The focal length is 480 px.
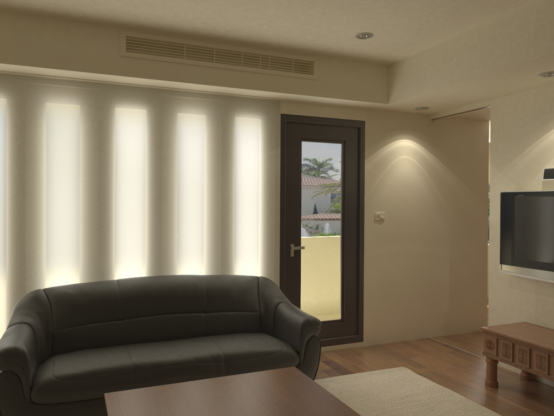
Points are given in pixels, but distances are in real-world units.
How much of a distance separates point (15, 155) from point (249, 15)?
2196 mm

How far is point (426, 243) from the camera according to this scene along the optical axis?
18.3 feet

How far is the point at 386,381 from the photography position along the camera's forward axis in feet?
13.9

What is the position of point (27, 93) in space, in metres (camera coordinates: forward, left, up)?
(3.94, 2.05, 0.94)

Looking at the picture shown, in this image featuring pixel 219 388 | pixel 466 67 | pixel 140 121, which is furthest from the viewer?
pixel 140 121

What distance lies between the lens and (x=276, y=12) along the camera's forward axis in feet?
11.9

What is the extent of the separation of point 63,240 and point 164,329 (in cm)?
115

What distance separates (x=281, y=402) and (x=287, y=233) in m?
2.45

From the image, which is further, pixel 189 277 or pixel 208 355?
pixel 189 277

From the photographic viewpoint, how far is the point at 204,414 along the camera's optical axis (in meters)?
2.45

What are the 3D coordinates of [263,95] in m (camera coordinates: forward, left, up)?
(4.61, 0.13, 1.08)

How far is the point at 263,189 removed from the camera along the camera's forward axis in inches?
188

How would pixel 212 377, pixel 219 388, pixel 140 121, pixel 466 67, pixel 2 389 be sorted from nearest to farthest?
pixel 219 388
pixel 2 389
pixel 212 377
pixel 466 67
pixel 140 121

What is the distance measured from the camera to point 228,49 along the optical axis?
4.30m

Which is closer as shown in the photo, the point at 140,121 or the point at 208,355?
the point at 208,355

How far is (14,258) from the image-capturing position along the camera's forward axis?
3912 millimetres

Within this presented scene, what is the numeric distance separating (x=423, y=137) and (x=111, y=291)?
3.77 metres

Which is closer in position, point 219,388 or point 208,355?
point 219,388

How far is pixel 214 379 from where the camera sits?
293 cm

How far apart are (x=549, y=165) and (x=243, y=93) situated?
2805mm

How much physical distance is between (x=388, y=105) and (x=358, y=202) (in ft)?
3.50

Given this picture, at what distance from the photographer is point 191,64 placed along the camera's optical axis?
13.7ft

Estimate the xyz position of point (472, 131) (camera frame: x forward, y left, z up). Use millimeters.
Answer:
(5843, -2375, 926)
